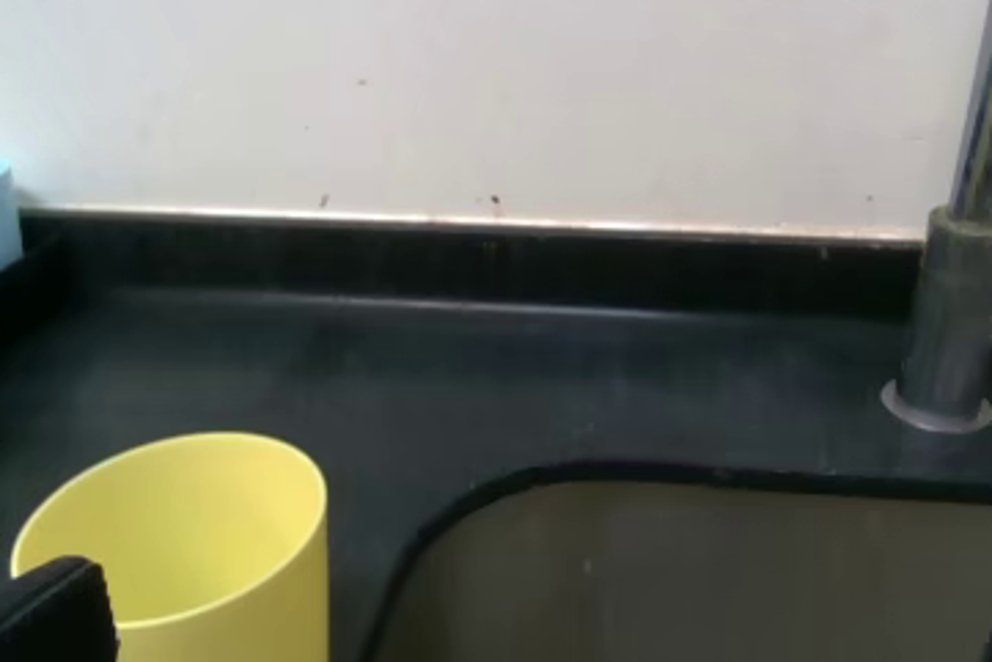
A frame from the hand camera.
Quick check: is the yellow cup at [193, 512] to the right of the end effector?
no
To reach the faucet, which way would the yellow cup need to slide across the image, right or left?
right
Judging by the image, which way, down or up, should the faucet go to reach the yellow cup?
down
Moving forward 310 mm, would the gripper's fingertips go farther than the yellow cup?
yes
